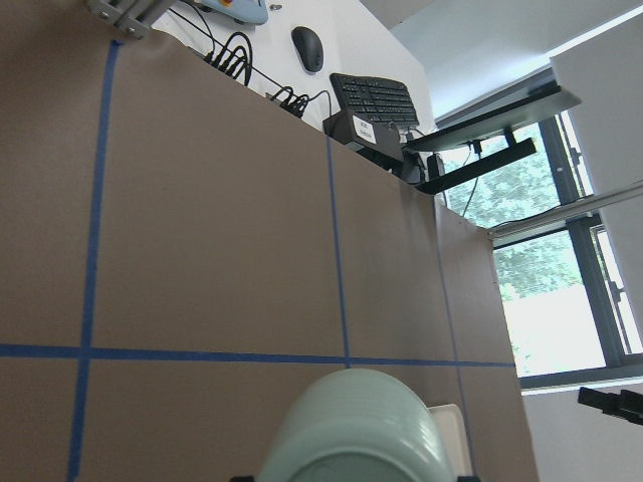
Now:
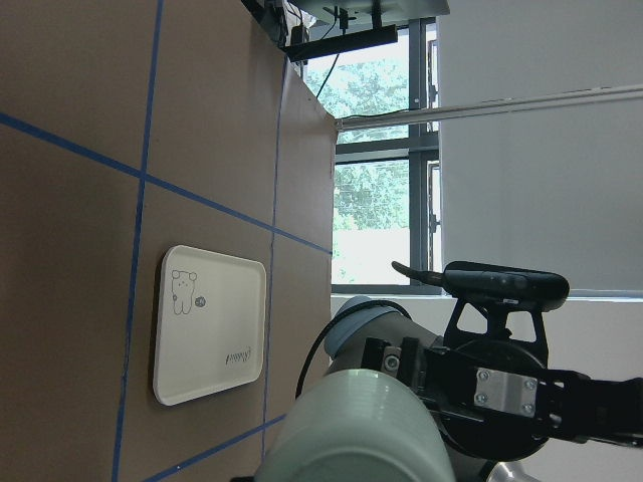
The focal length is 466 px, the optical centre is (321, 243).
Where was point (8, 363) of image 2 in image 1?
out of view
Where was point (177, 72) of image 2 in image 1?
[354, 258]
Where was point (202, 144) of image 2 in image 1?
[384, 310]
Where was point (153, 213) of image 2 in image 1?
hidden
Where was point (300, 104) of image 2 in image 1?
[453, 231]
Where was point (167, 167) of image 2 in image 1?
[362, 344]
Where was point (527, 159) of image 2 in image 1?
out of view
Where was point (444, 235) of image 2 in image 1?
[633, 305]
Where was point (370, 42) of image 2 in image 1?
[507, 160]
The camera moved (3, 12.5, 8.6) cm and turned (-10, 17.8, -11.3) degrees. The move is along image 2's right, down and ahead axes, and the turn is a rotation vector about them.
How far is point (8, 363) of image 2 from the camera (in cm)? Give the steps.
Match in image 1: out of view, so can't triangulate
Depth by eye ≈ 43.4 cm
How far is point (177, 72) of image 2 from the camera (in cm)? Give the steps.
Match in image 1: (354, 258)
Lens distortion: small
Without the rotation = (354, 258) rotated by (10, -17.8, 11.3) degrees = (212, 167)
Parallax in y = 167 - 72 = 95 px
Pixels from centre = 167 - 243 = -76 px
Depth = (focal length × move down - pixels from centre × move ahead) / parallax = (466 × 12.5 - (-76) × 8.6) / 95 = (5825 - (-653.6)) / 95 = 6478.6 / 95 = 68.2 cm
